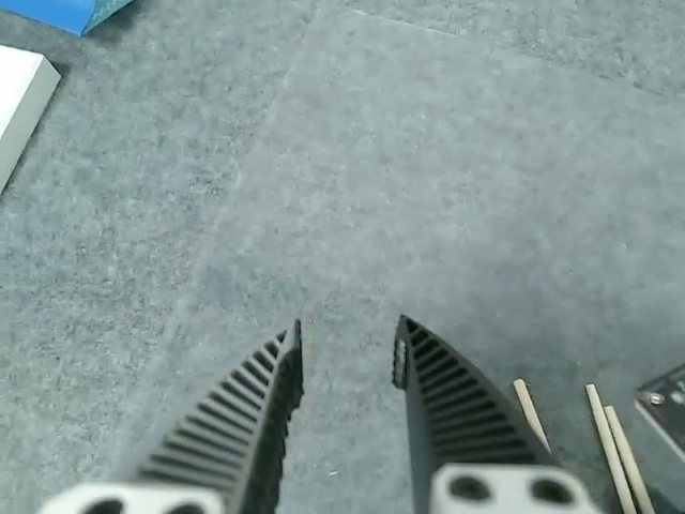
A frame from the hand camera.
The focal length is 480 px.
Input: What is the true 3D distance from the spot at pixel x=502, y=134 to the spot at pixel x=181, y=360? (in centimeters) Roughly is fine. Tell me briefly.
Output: 24 centimeters
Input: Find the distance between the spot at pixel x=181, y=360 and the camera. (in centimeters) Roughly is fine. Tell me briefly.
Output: Estimated at 28 centimeters.
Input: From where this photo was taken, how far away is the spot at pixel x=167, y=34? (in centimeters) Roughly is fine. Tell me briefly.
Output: I'd estimate 34 centimeters.
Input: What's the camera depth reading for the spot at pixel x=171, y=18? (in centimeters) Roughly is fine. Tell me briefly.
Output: Approximately 35 centimeters.
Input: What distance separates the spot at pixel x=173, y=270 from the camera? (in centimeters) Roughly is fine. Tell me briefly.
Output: Somewhere near 29 centimeters.
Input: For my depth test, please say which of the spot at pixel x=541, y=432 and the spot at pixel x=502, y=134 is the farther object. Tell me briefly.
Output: The spot at pixel x=502, y=134 is farther.
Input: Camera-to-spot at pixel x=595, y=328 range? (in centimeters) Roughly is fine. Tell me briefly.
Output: Maybe 28 centimeters.
